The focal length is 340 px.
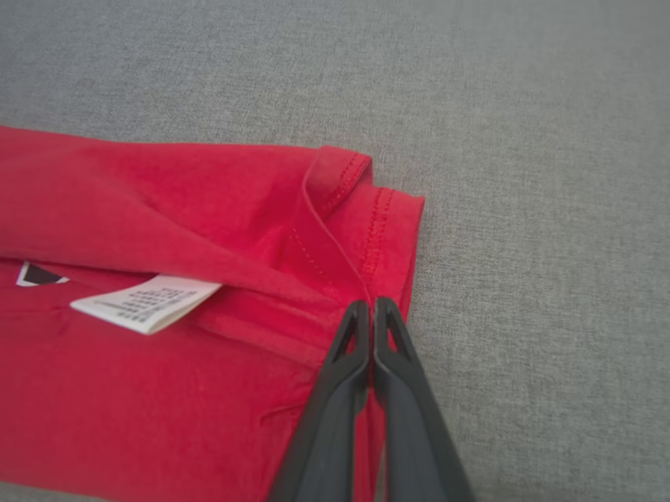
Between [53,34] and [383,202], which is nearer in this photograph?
[383,202]

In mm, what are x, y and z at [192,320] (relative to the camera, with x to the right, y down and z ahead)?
(-51, 25, 129)

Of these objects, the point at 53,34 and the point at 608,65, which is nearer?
the point at 608,65

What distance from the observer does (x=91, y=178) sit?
13.4 centimetres

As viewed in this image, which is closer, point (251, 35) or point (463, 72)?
point (463, 72)

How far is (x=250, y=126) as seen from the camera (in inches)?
6.72

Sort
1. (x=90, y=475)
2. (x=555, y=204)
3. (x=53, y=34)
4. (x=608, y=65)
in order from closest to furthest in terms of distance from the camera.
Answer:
(x=90, y=475) < (x=555, y=204) < (x=608, y=65) < (x=53, y=34)

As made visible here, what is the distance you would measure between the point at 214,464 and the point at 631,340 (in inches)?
6.13

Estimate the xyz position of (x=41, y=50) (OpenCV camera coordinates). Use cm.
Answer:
(-17.7, -12.1, 22.5)

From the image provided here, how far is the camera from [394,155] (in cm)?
15.6

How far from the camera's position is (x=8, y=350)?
135mm

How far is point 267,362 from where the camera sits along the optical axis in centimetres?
12.2

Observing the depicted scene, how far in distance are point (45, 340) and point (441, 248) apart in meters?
0.157

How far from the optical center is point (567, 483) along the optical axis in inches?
4.02

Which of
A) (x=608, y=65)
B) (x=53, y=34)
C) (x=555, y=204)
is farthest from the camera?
(x=53, y=34)

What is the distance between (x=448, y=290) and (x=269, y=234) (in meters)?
0.073

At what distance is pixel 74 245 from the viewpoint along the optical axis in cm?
13.0

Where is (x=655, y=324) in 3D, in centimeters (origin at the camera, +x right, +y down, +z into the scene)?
(12.3, 2.8, 11.8)

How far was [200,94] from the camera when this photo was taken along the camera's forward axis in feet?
0.607

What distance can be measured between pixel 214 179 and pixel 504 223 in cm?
11.7

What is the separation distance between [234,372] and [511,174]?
14.0cm

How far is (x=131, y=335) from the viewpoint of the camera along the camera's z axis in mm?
132

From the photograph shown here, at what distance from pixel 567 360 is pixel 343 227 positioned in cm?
9.8
